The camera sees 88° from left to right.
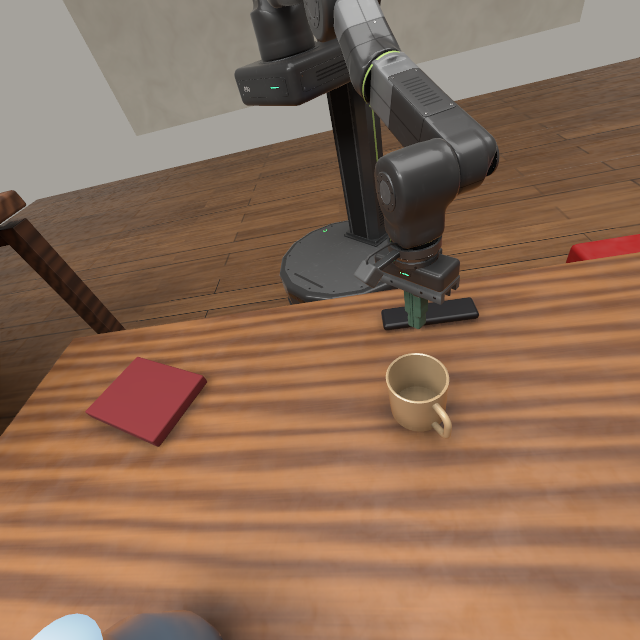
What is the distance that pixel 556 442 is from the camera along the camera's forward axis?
505mm

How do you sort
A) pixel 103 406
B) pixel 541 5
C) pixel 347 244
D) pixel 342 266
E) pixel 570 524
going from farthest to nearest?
pixel 541 5 > pixel 347 244 > pixel 342 266 > pixel 103 406 > pixel 570 524

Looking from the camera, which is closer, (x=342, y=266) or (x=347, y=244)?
(x=342, y=266)

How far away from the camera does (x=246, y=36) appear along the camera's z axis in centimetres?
472.7

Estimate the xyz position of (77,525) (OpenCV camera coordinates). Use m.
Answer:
(-0.417, 0.354, 0.575)

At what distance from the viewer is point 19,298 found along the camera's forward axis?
2.261 metres

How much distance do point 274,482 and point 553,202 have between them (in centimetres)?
193.3

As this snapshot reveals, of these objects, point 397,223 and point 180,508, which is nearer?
point 397,223

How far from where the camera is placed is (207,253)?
213.6 centimetres

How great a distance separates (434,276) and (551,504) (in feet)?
1.146

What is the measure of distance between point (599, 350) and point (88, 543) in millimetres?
934

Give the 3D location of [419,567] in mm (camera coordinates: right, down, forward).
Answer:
(130, 322, 435)

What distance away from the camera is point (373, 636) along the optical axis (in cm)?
39.9

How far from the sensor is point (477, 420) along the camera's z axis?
21.82 inches

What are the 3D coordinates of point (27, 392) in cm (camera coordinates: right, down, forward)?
(-135.8, 33.6, 155.1)

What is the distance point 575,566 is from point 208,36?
640.0cm

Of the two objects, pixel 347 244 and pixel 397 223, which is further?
pixel 347 244

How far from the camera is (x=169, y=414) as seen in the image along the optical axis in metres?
0.670

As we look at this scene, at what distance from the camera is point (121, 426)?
67.5cm

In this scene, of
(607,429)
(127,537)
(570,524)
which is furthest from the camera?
(127,537)

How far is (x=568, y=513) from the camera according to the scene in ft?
1.448

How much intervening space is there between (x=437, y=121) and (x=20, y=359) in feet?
7.306

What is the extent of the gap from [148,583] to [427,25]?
6.299 m
